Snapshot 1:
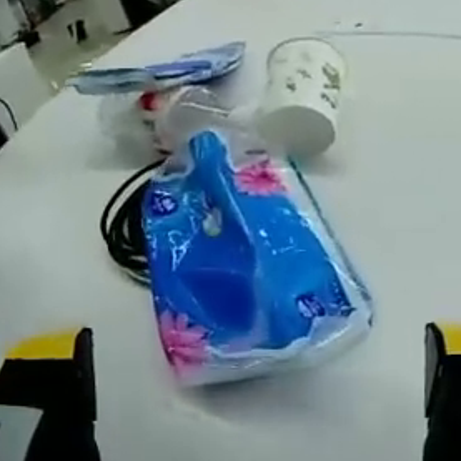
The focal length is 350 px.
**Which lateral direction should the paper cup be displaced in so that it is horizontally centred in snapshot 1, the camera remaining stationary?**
left

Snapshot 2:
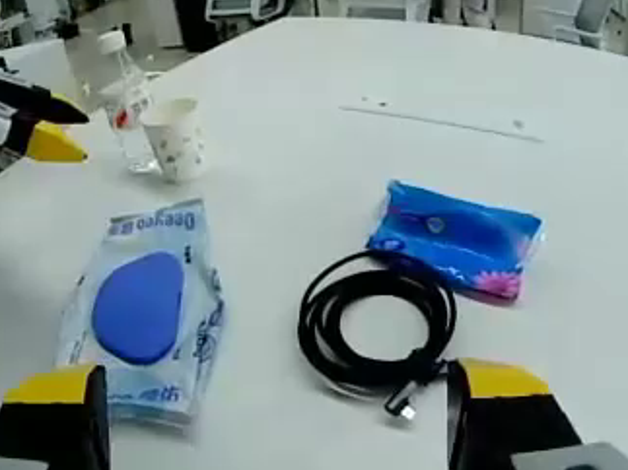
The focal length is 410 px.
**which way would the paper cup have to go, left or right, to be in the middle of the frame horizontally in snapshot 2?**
right

